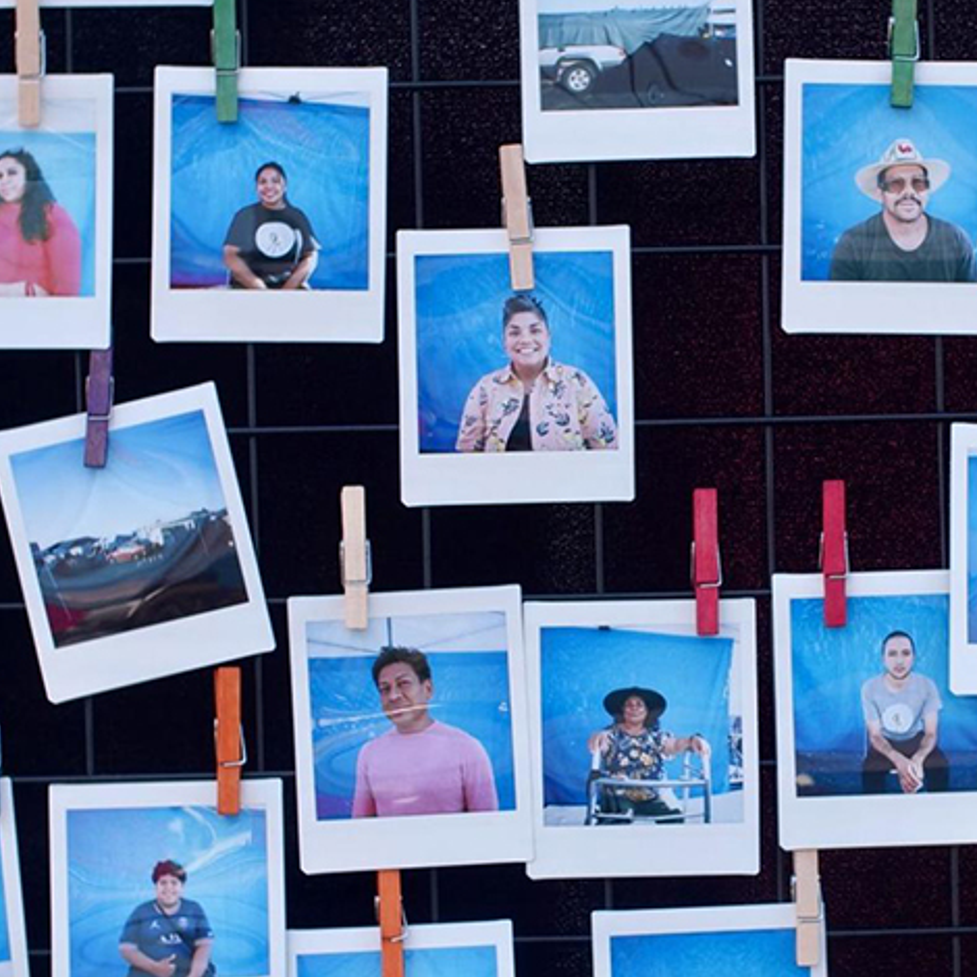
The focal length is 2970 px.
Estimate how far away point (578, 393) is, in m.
0.929
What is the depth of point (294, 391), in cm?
93.8
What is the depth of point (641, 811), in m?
0.932
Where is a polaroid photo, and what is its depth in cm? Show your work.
Location: (129, 545)
Opposite edges: (113, 408), (159, 678)
Apparent span = √((159 - 113)² + (678 - 408)²) = 274 px
True span ≈ 8.5 cm
Distance = focal length · true span / apparent span = 2970 · 8.5 / 274 = 92.1 cm
